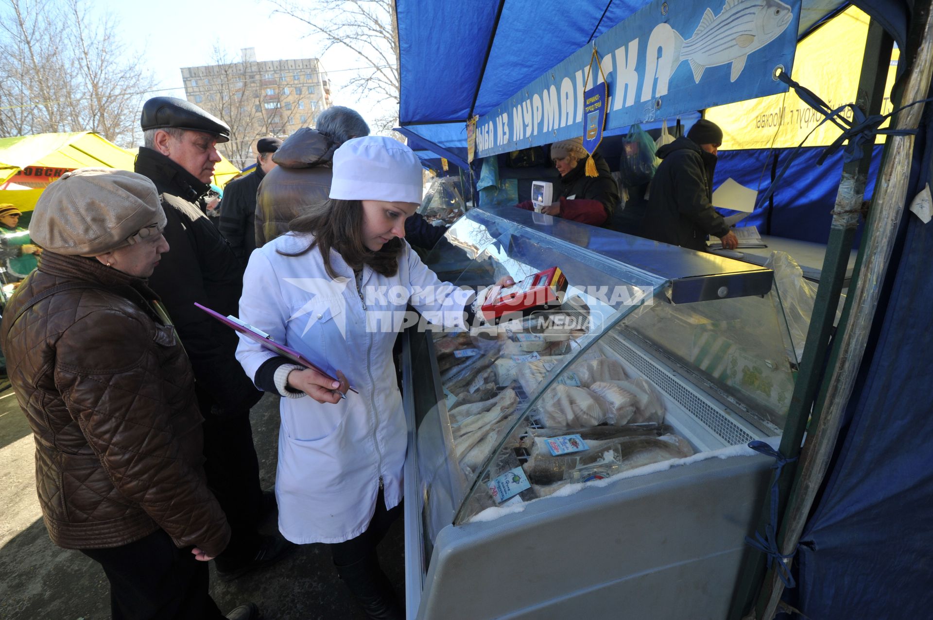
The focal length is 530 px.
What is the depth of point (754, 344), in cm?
108.0
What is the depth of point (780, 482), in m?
0.970
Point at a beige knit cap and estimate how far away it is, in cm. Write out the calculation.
Position in the image: (94, 210)
Edge pixels: (29, 226), (158, 196)
Apparent size = sqrt((158 - 29)**2 + (226 - 196)**2) = 132 px
Physical size ~ 27.4 cm
Distance = focal length * physical size / apparent size = 530 * 27.4 / 132 = 110.0 cm
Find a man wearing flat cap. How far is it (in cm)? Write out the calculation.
Position in the image: (195, 328)
Edge pixels: (169, 97), (251, 567)
Apparent size = sqrt((251 - 169)**2 + (567 - 97)**2) = 477 px
Physical size ~ 153.6 cm
Distance = focal length * physical size / apparent size = 530 * 153.6 / 477 = 170.7 cm
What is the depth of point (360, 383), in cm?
133.9
